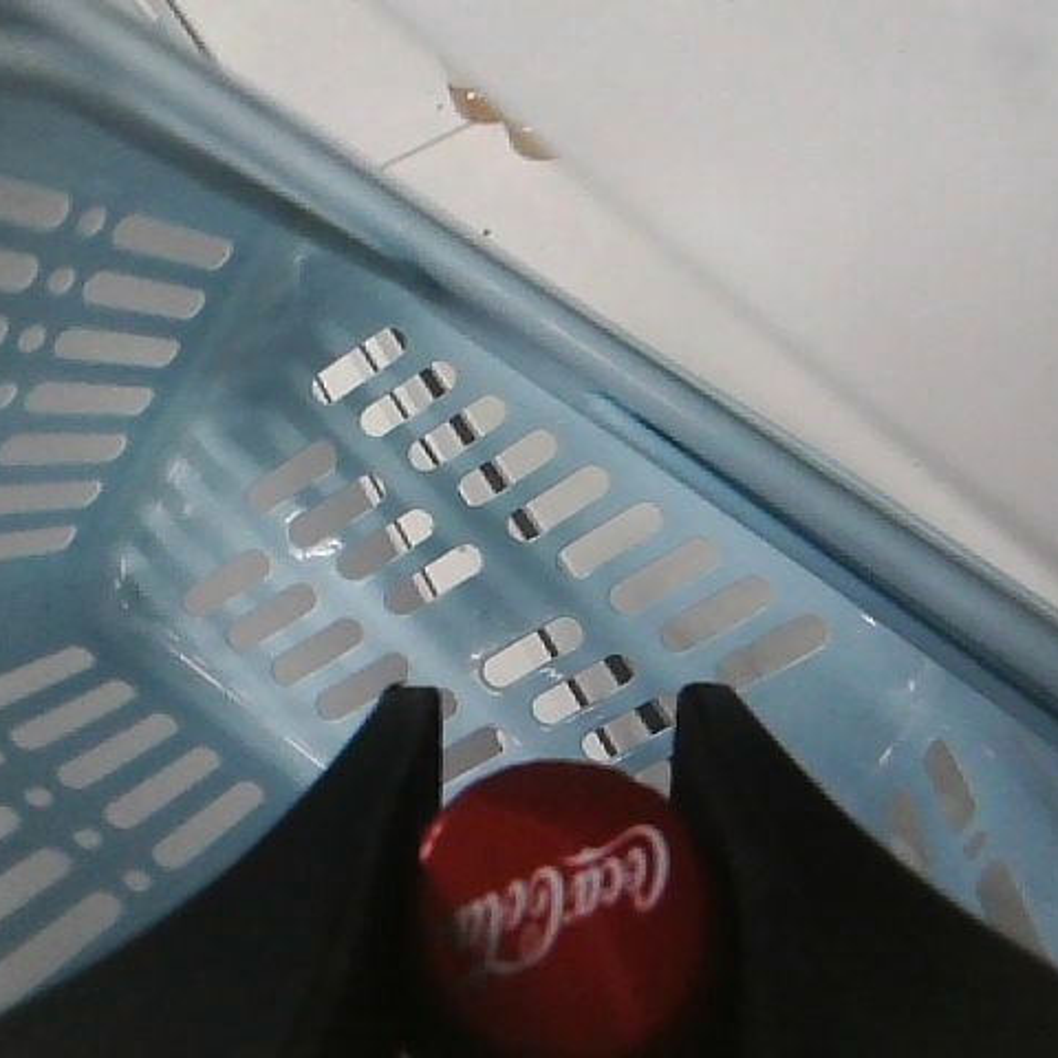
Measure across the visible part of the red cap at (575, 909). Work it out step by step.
True size ≈ 2.5 cm
Opposite edges: (422, 909), (710, 909)
Apparent size = 710 − 422 = 288 px
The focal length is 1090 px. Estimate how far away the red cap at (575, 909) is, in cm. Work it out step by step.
Depth = focal length × true size ÷ apparent size = 1090 × 2.5 ÷ 288 = 9.5 cm
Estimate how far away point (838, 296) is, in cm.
35.6
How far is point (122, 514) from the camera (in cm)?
35.2
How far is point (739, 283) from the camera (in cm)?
36.8
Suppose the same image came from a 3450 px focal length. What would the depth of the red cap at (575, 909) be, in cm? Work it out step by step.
Depth = focal length × true size ÷ apparent size = 3450 × 2.5 ÷ 288 = 29.9 cm
